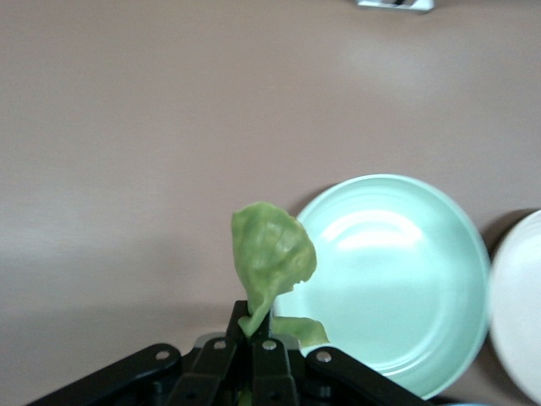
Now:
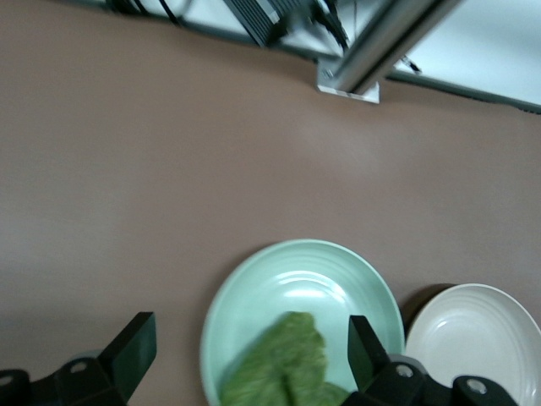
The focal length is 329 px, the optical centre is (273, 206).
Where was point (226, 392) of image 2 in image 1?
hidden
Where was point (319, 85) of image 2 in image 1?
[360, 1]
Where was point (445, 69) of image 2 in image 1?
out of view
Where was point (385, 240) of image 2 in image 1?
[453, 167]
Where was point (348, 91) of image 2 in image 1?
[393, 3]
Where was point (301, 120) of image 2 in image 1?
[344, 44]
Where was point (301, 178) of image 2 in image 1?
[352, 109]
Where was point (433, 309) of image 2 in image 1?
[516, 236]
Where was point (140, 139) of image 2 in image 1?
[174, 91]
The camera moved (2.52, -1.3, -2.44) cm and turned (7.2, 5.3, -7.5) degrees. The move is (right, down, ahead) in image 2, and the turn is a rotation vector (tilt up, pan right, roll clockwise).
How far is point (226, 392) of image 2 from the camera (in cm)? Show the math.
Same point in image 1: hidden, so can't triangulate
Depth ≈ 28.6 cm
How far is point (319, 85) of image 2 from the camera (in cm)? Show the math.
Same point in image 1: (360, 1)
Lens distortion: small
With the camera's turn undone = (360, 1) rotated by (-7.2, -5.3, 7.5) degrees = (345, 68)
Disparity in x = 345 − 319 = 26 px
Pixels from centre = 345 − 273 = 72 px
Depth = (focal length × move right − pixels from centre × move ahead) / disparity = (329 × 2.52 − 72 × (-2.44)) / 26 = (829.08 − (-175.68)) / 26 = 1004.76 / 26 = 38.6 cm
